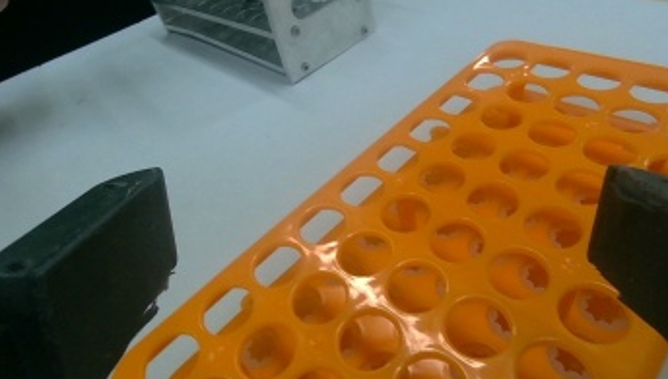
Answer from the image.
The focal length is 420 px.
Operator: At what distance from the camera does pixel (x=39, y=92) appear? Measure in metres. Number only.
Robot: 0.446
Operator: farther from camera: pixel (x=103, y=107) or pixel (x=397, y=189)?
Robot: pixel (x=103, y=107)
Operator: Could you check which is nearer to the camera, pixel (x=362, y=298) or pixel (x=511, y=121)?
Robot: pixel (x=362, y=298)
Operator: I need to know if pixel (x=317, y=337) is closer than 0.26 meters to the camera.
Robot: yes
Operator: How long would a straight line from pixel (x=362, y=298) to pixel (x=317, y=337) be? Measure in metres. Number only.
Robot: 0.018
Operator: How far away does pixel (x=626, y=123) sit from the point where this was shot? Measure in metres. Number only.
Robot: 0.166
